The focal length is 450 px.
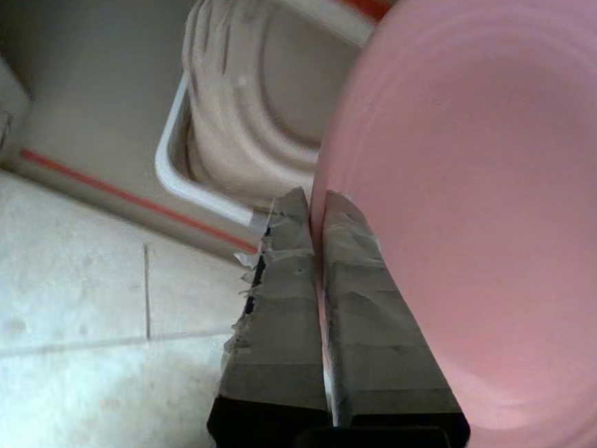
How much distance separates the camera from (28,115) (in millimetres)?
476

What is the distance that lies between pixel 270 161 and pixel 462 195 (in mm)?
106

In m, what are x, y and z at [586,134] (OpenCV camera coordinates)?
(0.123, -0.038, 0.197)

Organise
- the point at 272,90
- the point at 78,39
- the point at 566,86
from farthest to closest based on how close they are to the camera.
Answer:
the point at 78,39 → the point at 272,90 → the point at 566,86

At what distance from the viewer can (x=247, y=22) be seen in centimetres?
23.9

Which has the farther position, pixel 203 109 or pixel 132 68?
pixel 132 68

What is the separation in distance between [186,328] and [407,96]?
52.0cm

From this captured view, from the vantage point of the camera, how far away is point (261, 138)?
0.795ft

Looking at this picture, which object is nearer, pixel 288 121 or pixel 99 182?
pixel 288 121

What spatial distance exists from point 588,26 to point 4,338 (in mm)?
622

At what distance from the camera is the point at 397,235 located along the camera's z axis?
17.1 centimetres

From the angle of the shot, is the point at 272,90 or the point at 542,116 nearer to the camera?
the point at 542,116

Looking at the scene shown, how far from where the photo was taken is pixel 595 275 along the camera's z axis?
0.204 metres

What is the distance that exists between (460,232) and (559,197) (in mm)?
52

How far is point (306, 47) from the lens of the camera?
0.245 meters

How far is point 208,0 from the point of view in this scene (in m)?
0.259

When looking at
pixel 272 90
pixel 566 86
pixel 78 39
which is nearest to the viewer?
pixel 566 86

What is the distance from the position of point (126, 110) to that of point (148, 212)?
0.120m

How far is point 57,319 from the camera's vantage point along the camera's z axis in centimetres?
54.6

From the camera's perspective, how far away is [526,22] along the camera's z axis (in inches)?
6.87

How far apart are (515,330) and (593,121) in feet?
0.312

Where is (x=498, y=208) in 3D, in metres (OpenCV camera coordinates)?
(0.083, -0.006, 0.190)

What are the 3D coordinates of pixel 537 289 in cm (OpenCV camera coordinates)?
(10.4, 2.9, 19.8)
